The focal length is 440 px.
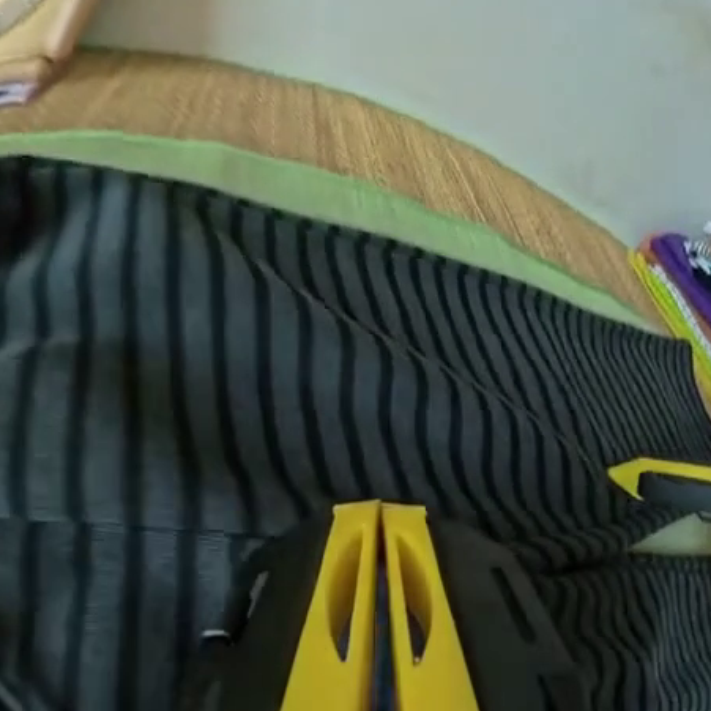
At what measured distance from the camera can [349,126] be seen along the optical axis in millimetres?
592

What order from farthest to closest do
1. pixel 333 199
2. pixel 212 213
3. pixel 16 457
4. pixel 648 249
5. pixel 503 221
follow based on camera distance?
pixel 648 249
pixel 503 221
pixel 333 199
pixel 212 213
pixel 16 457

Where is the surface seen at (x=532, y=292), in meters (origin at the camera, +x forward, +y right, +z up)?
(0.464, 0.184, 0.076)

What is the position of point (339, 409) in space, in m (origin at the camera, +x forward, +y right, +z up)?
(0.264, -0.009, -0.031)

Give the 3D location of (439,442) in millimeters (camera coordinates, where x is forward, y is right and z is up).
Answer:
(283, 55, -55)

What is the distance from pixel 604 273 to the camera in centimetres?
74.0

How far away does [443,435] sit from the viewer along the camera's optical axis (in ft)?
0.943

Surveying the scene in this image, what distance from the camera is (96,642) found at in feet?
0.437

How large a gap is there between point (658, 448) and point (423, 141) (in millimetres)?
544

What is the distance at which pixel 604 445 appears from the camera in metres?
0.387

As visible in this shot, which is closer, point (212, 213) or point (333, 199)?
point (212, 213)

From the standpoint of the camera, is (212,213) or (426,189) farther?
(426,189)

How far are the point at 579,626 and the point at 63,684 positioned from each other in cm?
29.5

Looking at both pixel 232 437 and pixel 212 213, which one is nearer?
pixel 232 437

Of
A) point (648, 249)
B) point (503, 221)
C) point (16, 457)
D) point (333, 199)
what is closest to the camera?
point (16, 457)

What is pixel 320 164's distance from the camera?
49.2 cm

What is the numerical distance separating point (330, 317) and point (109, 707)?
0.822 feet

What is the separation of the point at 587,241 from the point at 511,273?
381 millimetres

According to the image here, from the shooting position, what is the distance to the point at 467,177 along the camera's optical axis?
2.163 ft

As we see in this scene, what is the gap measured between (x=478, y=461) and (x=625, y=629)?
171mm

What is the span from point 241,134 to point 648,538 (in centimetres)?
57.5

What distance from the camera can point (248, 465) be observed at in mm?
213

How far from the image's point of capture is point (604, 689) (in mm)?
198
